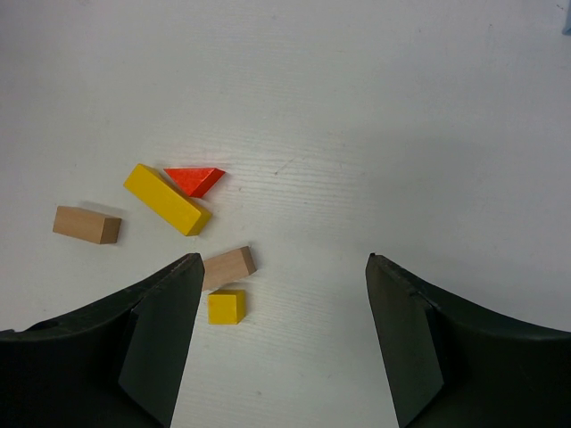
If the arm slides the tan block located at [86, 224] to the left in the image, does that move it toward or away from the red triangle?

away from

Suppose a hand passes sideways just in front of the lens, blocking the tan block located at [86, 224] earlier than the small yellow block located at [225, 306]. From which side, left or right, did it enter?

left

